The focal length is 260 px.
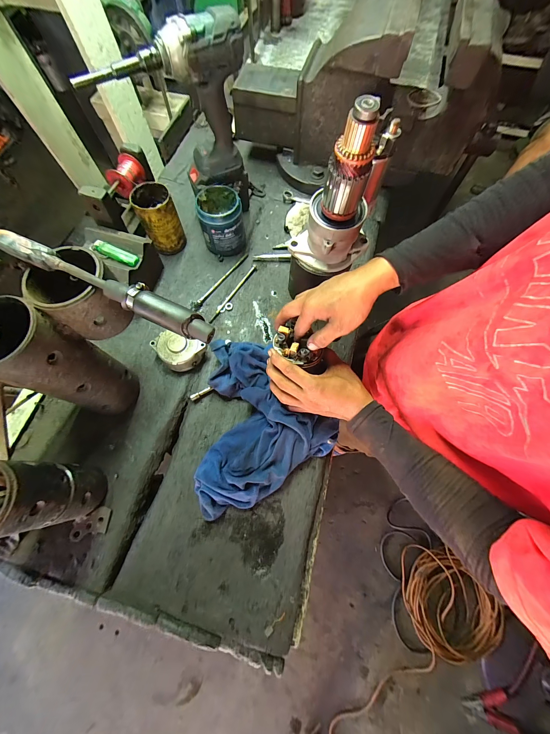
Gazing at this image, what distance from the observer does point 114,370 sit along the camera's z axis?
406mm

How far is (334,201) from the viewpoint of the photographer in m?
0.342

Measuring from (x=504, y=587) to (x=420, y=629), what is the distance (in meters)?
1.159

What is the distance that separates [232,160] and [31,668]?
1.881 m

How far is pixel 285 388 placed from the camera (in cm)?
39.6

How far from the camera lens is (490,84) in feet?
1.467

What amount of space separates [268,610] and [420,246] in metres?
0.534

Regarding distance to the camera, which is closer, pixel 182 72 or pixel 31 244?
pixel 31 244

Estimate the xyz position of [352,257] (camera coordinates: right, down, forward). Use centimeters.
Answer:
(13.3, -18.8, 44.5)

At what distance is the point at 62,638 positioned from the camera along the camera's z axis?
1070 millimetres

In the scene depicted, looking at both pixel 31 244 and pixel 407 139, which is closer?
pixel 31 244

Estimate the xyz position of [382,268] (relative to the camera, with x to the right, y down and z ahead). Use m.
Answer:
(0.127, -0.117, 0.307)

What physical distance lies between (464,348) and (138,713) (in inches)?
64.14

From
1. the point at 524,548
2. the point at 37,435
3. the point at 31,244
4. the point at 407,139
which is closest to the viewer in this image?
the point at 524,548

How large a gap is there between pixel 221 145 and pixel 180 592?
0.783m

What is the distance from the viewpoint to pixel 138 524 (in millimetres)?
441

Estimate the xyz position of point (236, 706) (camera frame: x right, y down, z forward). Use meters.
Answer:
(-0.153, 1.339, 1.019)

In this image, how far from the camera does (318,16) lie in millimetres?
936

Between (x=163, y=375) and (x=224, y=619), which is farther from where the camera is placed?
(x=163, y=375)

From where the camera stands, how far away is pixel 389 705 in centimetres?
95.5

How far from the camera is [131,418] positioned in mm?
468

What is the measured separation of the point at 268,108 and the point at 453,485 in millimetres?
804

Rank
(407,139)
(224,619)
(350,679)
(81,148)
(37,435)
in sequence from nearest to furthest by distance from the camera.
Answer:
(224,619) < (37,435) < (407,139) < (81,148) < (350,679)
